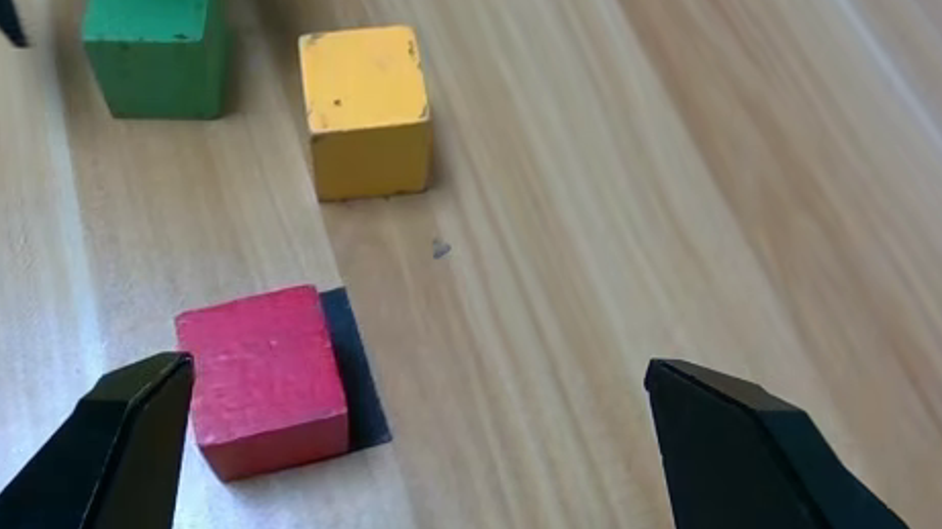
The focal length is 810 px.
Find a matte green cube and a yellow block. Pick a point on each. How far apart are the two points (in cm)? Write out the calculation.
Matte green cube: at (152, 23), depth: about 26.8 cm
Yellow block: at (360, 74), depth: about 25.9 cm
Difference across the image: about 7.2 cm
Depth difference = 26.8 - 25.9 = 0.9 cm
Straight-line distance = sqrt(difference across the image^2 + depth difference^2) = sqrt(7.2^2 + 0.9^2) = 7.3 cm
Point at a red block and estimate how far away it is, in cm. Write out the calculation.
Location: (266, 397)
Edge pixels: (244, 298), (281, 467)
Apparent size = sqrt((281 - 244)^2 + (467 - 298)^2) = 173 px
Real size: about 5.0 cm
Distance = focal length * real size / apparent size = 810 * 5.0 / 173 = 23.4 cm
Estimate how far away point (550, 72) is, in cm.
30.8
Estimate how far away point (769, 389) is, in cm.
25.1
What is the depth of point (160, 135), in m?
0.297
